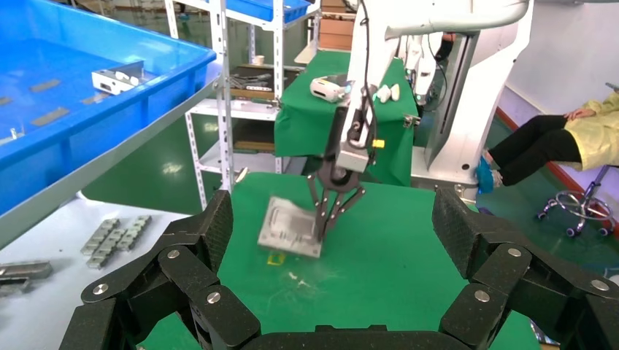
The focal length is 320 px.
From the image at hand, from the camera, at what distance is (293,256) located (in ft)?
1.709

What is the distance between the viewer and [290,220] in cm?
54.0

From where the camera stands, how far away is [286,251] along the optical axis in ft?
1.718

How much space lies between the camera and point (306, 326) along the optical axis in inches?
16.68
